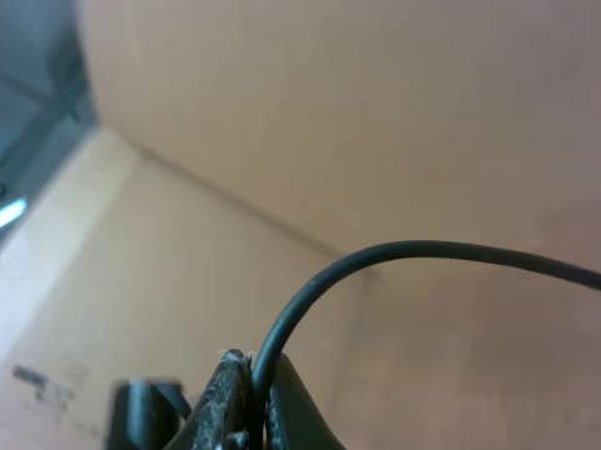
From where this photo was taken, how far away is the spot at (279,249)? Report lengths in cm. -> 102.7 cm, roughly.
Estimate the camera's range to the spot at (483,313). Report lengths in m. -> That's 0.651 m.
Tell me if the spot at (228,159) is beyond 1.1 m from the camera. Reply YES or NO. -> NO
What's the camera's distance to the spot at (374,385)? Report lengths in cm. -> 83.1 cm or so.
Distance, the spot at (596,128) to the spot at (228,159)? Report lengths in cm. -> Straight line: 56.4 cm.
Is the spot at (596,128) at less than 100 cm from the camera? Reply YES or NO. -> YES
